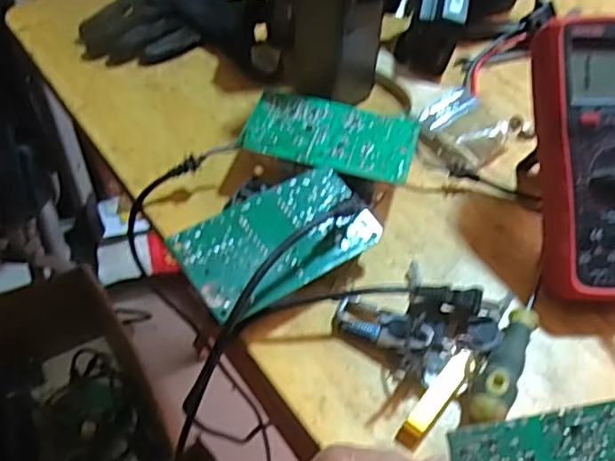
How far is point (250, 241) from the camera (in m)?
0.387
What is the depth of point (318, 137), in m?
0.456
